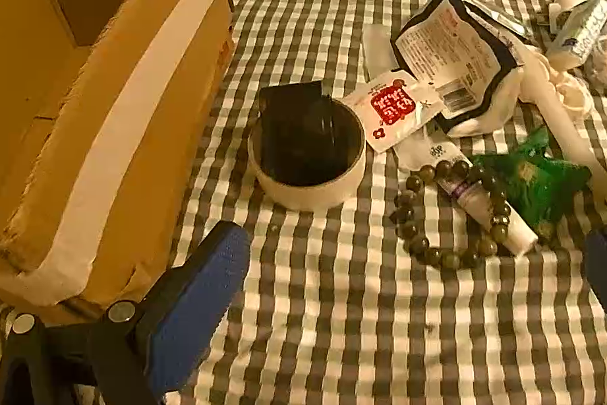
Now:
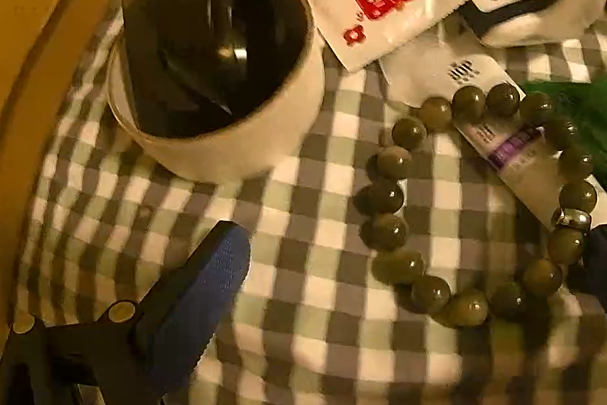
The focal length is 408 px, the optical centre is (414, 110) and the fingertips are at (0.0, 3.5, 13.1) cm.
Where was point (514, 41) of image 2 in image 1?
[464, 134]
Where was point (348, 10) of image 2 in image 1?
[374, 119]
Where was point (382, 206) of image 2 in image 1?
[403, 219]
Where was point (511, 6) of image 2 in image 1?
[462, 115]
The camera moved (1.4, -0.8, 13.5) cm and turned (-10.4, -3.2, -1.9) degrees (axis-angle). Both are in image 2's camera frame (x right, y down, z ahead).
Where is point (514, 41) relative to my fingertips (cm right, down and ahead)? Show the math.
Same point in image 1: (464, 134)
Lens distortion: too large to triangulate
Depth ≈ 14.8 cm
Right of the camera ≈ 3.8 cm
Down from the camera ≈ -2.6 cm
From the fingertips = (right, down, depth) - fingertips = (3.8, -2.6, 14.8) - (0.0, 3.5, 13.1) = (3.8, -6.1, 1.7) cm
Would the fingertips close on that exact spot? no
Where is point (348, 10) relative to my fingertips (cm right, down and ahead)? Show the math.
Same point in image 1: (374, 119)
Lens distortion: small
With the camera's turn undone = (374, 119) rotated by (10.4, 3.2, 1.9) degrees = (398, 44)
Disparity in x = 398 - 348 = 50 px
Pixels from centre = 398 - 414 = -16 px
Depth = (focal length · move right - pixels from centre · move ahead) / disparity = (408 · 1.4 - (-16) · 13.5) / 50 = (571.2 - (-216)) / 50 = 787.2 / 50 = 15.7 cm
Right of the camera ≈ -2.6 cm
Down from the camera ≈ -4.0 cm
From the fingertips = (right, down, depth) - fingertips = (-2.6, -4.0, 15.7) - (0.0, 3.5, 13.1) = (-2.6, -7.5, 2.6) cm
Would the fingertips close on that exact spot? no
